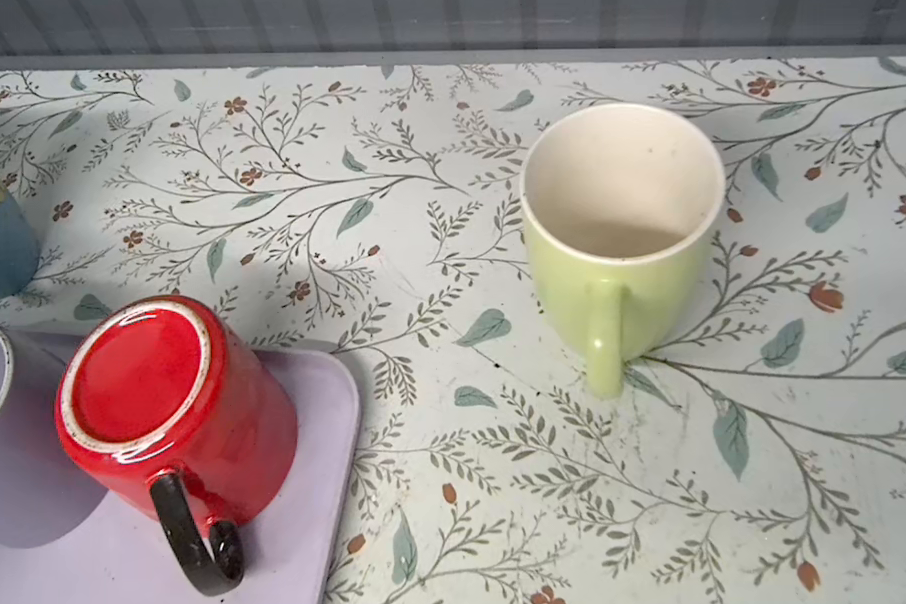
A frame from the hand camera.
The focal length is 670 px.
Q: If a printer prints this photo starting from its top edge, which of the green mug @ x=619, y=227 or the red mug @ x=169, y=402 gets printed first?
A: The green mug
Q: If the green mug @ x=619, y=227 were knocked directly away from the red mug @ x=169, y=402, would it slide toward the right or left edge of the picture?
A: Right
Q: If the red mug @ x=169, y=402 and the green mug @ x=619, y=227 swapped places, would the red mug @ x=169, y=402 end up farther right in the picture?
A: Yes
